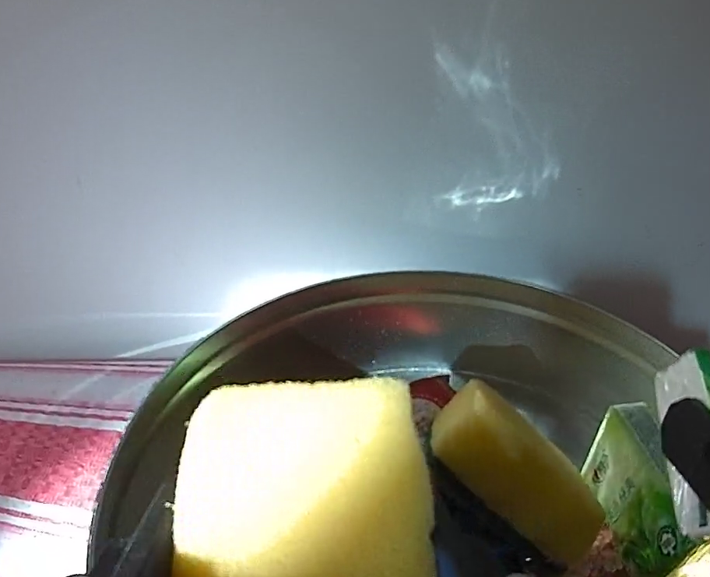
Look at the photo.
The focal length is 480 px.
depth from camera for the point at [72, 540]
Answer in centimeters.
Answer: 16.0
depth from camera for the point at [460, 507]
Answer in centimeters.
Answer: 13.9
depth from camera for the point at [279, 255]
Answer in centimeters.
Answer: 26.3
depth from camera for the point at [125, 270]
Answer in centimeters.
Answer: 25.9
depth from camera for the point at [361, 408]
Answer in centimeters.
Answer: 10.7
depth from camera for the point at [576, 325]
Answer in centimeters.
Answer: 24.5
